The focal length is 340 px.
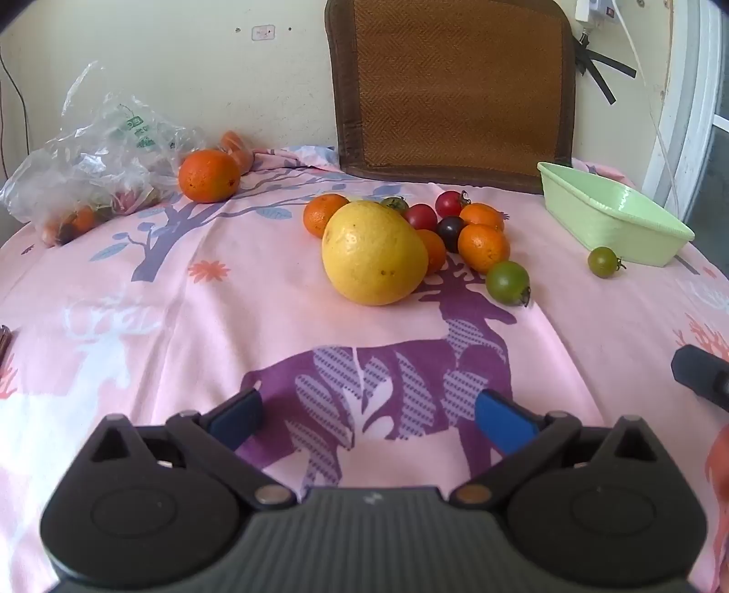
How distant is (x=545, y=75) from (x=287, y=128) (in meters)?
0.42

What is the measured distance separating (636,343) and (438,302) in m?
0.15

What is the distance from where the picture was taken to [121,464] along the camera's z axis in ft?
0.18

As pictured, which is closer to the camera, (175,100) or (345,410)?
(345,410)

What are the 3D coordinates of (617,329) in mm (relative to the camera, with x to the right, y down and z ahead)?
(178, 11, 200)

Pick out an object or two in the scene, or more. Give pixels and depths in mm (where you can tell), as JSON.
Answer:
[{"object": "green tomato", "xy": [506, 282], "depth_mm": 202}, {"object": "crumpled clear plastic bag", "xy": [98, 154]}, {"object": "woven brown mat", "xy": [455, 91], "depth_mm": 411}, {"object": "large yellow citrus", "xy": [374, 253], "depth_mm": 175}, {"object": "larger orange", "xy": [209, 176], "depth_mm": 309}, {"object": "pink deer-print cloth", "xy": [182, 283], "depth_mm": 215}]

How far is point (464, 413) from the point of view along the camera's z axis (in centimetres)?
15.3

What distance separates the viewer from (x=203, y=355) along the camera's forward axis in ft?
0.56

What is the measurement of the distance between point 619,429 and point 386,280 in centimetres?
13.5

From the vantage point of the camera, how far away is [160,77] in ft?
1.16

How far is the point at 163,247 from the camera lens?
258mm

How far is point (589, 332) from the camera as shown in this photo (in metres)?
0.20

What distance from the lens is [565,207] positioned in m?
0.31

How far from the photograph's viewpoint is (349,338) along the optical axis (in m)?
0.19

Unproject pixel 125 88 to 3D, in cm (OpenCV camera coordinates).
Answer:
(-40.1, -36.6, 34.6)

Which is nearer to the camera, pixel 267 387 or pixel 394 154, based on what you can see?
pixel 267 387

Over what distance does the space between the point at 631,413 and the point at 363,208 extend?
196mm

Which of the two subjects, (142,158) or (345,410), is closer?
(345,410)
